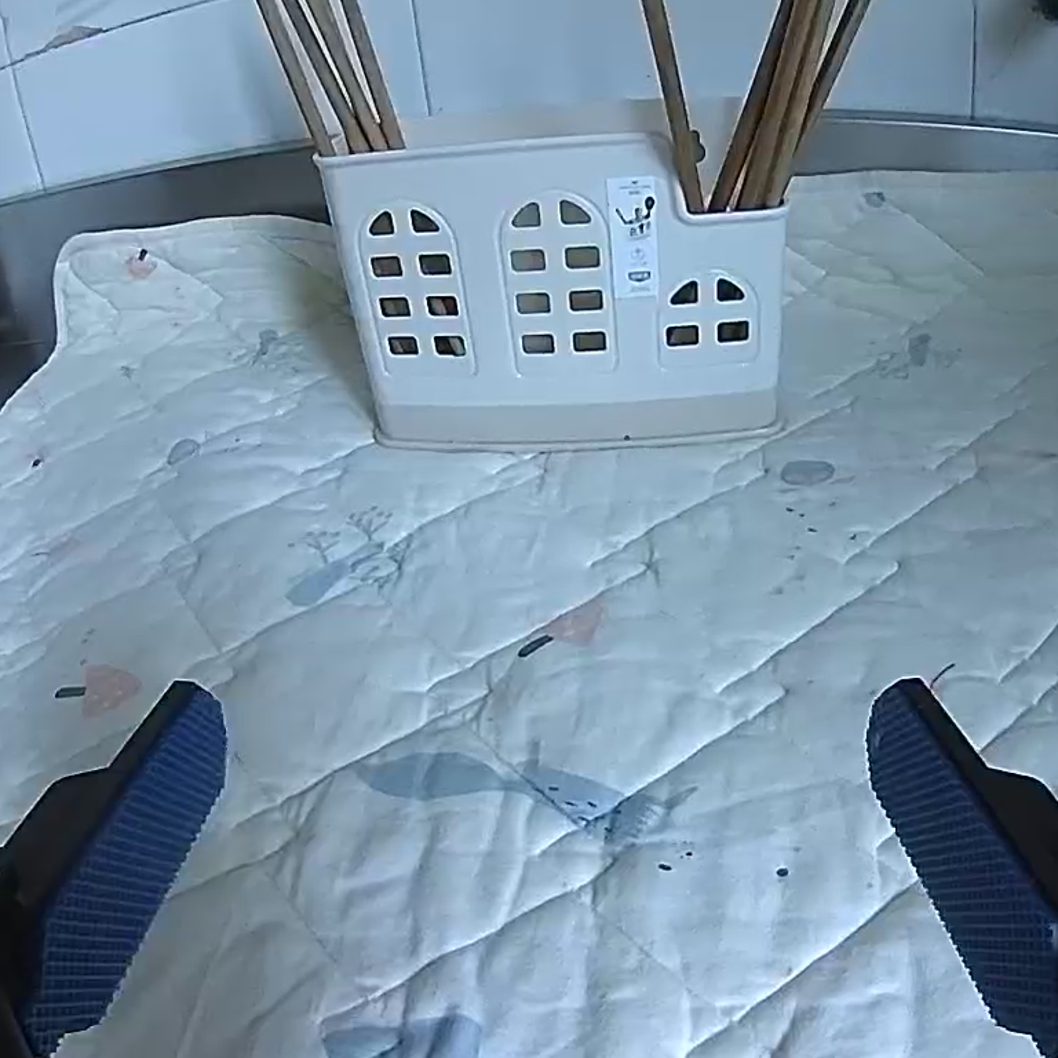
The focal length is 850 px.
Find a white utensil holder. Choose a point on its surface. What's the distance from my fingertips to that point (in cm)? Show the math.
Where the fingertips would meet: pixel (547, 692), depth ≈ 12.9 cm
White utensil holder: pixel (524, 307), depth ≈ 35.5 cm
Ahead = object depth − fingertip depth = 35.5 − 12.9 = 22.6 cm
Right of the fingertips ≈ -0.8 cm
Down from the fingertips ≈ -10.0 cm
Distance = √(ahead² + right² + down²) = √(22.6² + (-0.8)² + (-10.0)²) = 24.7 cm
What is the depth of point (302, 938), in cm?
20.5
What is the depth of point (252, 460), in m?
0.408
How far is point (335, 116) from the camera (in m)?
0.358
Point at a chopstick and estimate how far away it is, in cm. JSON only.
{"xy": [677, 108], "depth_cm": 28.1}
